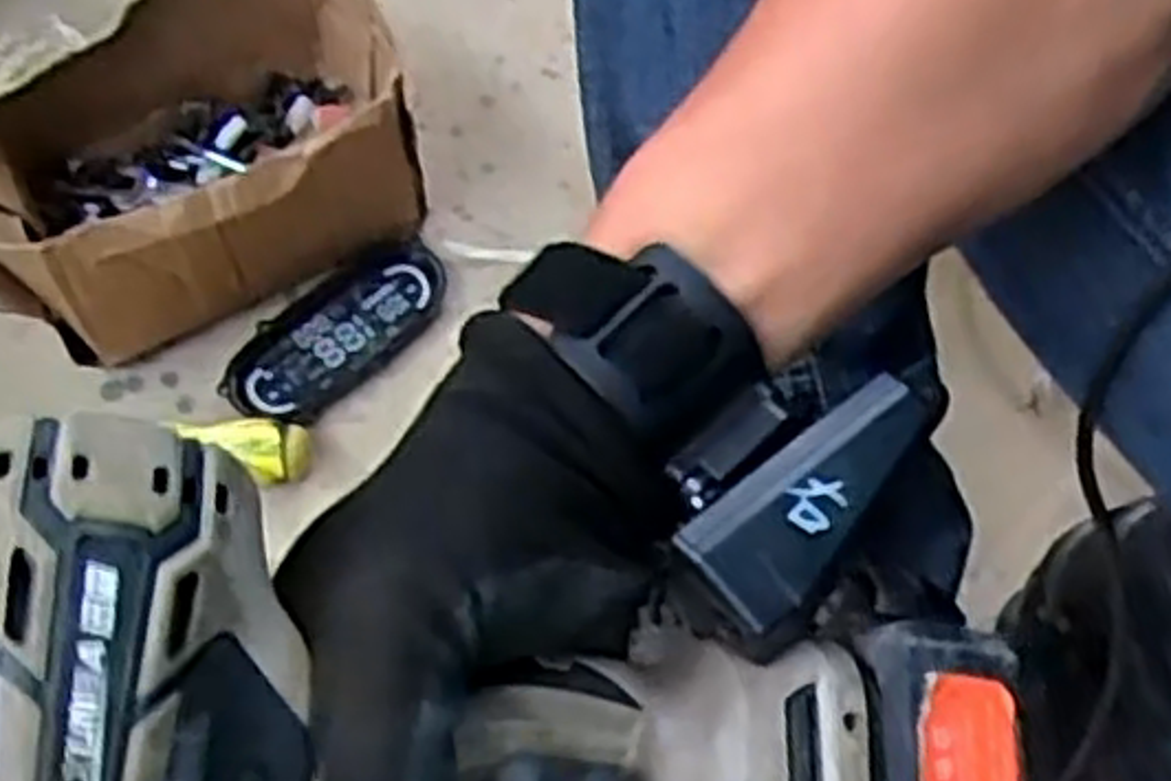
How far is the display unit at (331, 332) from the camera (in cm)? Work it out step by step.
Edges: (236, 412), (438, 258)
True size ≈ 13.0 cm
Size in pixels = √((438 − 236)² + (412 − 258)²) = 254 px
Focal length ≈ 1370 px
Depth = focal length × true size / size in pixels = 1370 × 13.0 / 254 = 70.1 cm
